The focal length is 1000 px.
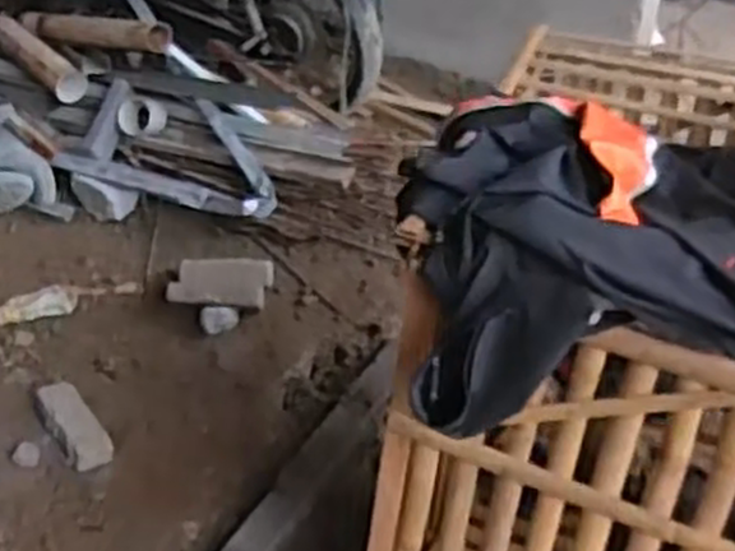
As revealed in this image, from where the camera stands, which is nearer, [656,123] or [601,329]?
[601,329]

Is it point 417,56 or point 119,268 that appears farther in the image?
point 417,56

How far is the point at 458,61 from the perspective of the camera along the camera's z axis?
105.22 inches

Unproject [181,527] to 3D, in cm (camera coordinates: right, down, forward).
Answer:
(-32.2, 42.7, 171.3)

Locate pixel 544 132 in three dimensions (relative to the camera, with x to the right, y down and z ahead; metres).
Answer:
(0.209, -0.177, 1.230)

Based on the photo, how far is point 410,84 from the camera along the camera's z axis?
2804mm

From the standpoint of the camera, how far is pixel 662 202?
45.55 inches

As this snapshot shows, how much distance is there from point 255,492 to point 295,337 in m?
0.412

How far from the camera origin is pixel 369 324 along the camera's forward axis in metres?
2.159

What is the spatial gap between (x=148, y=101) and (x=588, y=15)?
110.1cm

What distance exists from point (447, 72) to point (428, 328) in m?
1.807

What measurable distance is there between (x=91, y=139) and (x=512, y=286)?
1622 mm

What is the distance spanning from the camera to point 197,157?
2373 mm

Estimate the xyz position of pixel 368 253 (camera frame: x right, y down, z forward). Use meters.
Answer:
(-0.006, -0.056, 2.322)

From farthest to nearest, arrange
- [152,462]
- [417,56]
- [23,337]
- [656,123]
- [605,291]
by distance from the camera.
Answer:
[417,56]
[23,337]
[152,462]
[656,123]
[605,291]

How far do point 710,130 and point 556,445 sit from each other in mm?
660

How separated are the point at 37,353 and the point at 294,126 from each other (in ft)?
2.617

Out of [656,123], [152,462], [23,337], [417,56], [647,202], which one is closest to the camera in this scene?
[647,202]

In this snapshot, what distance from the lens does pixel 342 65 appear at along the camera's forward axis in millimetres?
2478

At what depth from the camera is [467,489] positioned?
1217 mm

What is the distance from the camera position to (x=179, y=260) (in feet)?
7.404

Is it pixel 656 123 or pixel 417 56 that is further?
pixel 417 56

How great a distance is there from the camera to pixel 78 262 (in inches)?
87.56
